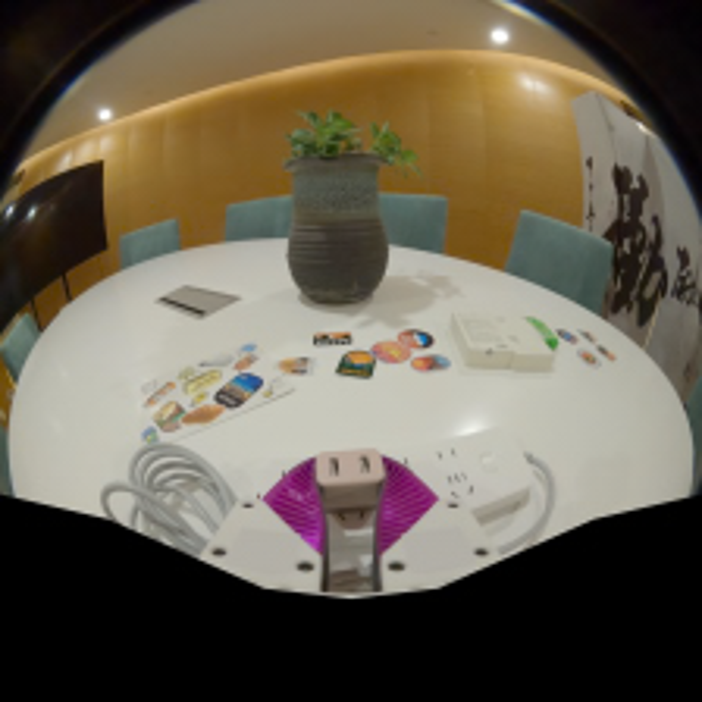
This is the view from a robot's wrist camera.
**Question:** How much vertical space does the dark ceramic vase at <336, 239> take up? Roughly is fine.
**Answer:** about 10 inches

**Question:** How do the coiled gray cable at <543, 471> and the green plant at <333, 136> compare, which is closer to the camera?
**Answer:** the coiled gray cable

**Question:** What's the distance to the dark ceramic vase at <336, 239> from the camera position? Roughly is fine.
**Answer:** about 17 inches

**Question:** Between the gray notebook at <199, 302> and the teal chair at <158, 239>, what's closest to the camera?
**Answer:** the gray notebook

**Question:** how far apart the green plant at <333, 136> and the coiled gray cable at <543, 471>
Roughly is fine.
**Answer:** about 20 inches

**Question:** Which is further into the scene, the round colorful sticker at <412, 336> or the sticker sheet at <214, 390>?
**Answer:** the round colorful sticker

